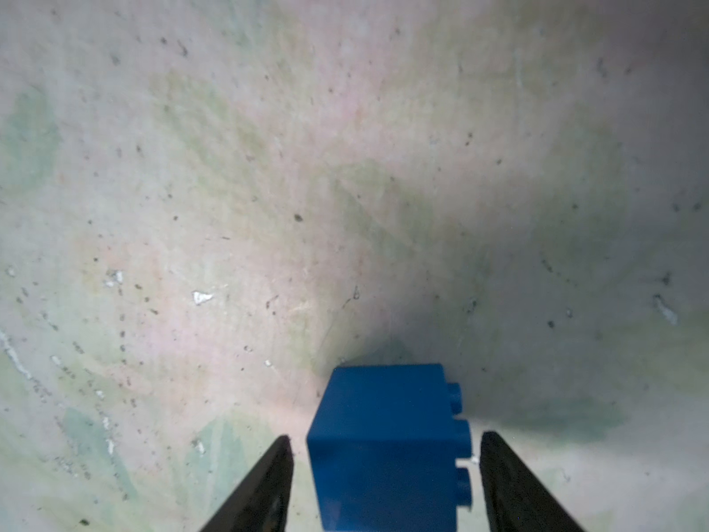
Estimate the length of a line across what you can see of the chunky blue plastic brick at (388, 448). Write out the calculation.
Physical span ≈ 4.2 cm
Edges: (308, 448), (471, 448)
Apparent span = 471 - 308 = 163 px
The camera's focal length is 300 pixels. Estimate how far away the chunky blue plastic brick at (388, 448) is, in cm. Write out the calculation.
Depth = focal length · physical span / apparent span = 300 · 4.2 / 163 = 7.7 cm
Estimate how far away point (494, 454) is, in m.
0.083
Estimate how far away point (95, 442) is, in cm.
12.7
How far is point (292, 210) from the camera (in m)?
0.092
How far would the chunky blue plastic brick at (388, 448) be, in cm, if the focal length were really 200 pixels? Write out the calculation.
Depth = focal length · physical span / apparent span = 200 · 4.2 / 163 = 5.2 cm
